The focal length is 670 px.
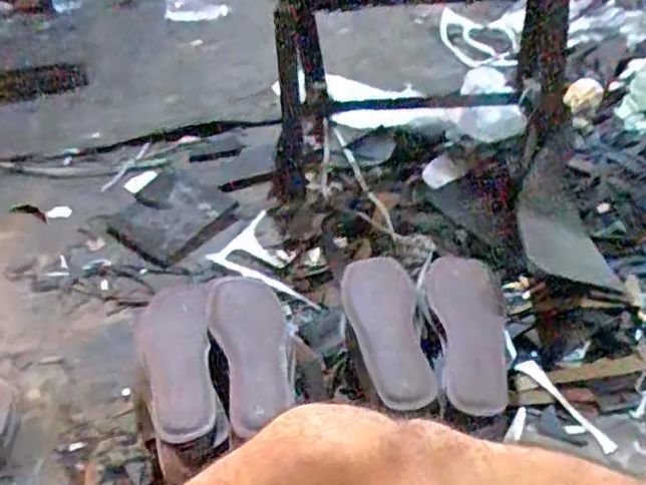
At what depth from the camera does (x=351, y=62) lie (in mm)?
1545

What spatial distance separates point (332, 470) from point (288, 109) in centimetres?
92.7

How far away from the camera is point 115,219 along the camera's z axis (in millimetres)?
1148

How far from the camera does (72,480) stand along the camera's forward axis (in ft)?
2.457

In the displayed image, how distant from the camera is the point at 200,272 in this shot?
1.022 m

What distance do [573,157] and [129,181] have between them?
2.437 ft

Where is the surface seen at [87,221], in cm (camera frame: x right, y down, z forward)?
(-40.9, -3.6, 115.6)

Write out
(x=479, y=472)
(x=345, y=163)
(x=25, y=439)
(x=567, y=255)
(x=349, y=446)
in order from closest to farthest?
(x=349, y=446) < (x=479, y=472) < (x=25, y=439) < (x=567, y=255) < (x=345, y=163)

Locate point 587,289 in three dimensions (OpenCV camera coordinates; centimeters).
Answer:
(33.8, 6.0, 85.2)

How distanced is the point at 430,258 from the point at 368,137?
347 mm

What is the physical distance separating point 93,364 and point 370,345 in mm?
363

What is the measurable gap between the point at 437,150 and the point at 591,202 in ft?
0.996

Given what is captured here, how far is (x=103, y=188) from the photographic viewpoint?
121.2cm

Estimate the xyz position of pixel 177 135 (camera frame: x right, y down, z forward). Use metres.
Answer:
(-0.273, -0.200, 1.243)

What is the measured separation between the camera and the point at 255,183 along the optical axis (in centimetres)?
113.5

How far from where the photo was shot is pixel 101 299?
3.252 ft

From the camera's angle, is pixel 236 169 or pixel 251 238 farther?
pixel 236 169

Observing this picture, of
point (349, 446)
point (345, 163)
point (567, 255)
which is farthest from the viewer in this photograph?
point (345, 163)

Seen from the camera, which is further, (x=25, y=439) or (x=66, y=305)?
(x=66, y=305)

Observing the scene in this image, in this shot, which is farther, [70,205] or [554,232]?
[70,205]

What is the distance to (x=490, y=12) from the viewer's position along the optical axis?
1.426 metres

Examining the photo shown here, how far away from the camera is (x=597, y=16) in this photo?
146.8 centimetres

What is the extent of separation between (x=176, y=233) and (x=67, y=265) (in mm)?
174
